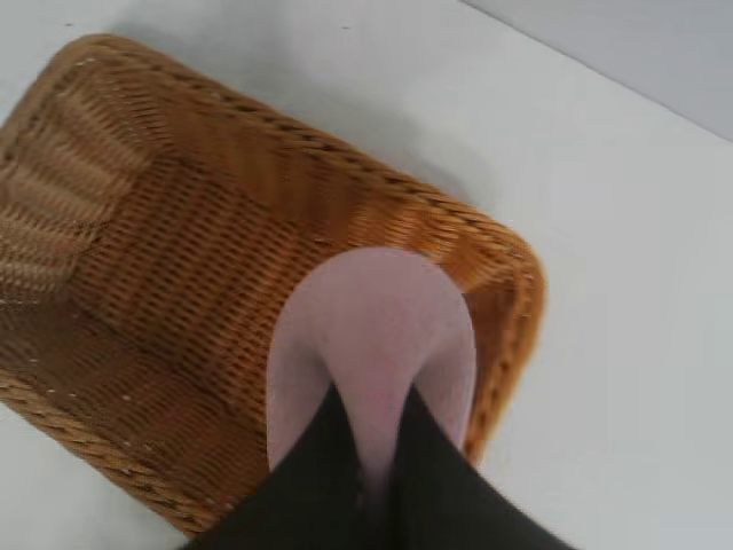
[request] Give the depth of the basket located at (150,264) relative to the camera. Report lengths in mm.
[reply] roughly 353 mm
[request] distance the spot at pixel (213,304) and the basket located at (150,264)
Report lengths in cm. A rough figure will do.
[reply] roughly 5 cm
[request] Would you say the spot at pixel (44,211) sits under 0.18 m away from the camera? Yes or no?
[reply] no
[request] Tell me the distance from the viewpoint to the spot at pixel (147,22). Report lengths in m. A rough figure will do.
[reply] roughly 0.39 m
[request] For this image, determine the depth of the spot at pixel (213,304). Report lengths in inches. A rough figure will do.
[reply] roughly 14 in
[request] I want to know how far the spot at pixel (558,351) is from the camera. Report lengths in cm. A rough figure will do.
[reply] roughly 33 cm
